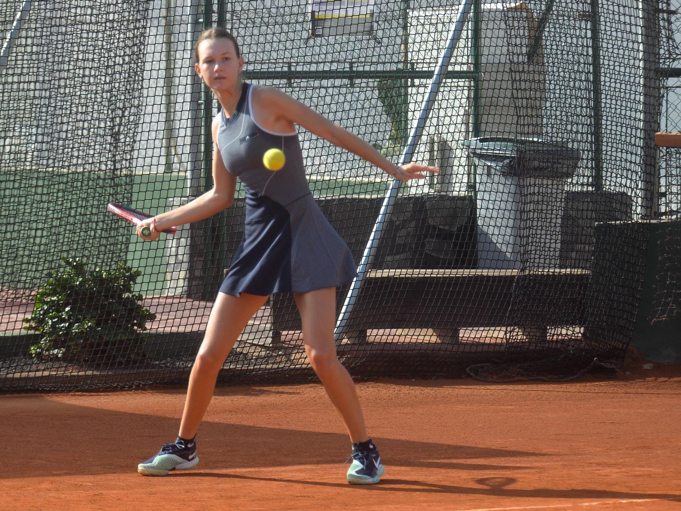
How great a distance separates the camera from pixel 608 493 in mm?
7084

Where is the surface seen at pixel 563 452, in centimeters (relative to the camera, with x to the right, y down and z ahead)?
(120, 106, 885)

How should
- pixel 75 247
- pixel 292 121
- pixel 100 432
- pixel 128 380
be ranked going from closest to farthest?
pixel 292 121, pixel 100 432, pixel 128 380, pixel 75 247

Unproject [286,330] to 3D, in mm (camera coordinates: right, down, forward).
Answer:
(-469, 648, 14216)

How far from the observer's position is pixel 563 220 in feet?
45.6

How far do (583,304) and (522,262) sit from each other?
0.69 metres

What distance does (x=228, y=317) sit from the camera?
7563 mm

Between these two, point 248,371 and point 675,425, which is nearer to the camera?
point 675,425

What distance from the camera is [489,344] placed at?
13841 millimetres

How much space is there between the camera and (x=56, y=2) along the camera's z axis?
1301cm

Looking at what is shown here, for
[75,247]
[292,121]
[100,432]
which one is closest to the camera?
[292,121]

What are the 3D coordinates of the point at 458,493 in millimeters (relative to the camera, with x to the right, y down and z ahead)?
(515, 1038, 7203)

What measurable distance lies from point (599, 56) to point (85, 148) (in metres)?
4.39

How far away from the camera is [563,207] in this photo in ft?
45.7

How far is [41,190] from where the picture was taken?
64.6 feet

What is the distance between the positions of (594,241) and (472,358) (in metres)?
1.46

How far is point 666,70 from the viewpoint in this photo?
1405cm

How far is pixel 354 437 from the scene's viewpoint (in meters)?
7.54

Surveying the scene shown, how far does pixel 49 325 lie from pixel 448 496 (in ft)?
21.4

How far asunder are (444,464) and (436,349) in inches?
206

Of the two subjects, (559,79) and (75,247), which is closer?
(559,79)

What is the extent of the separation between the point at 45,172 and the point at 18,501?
7.67m

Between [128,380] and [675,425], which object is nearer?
[675,425]
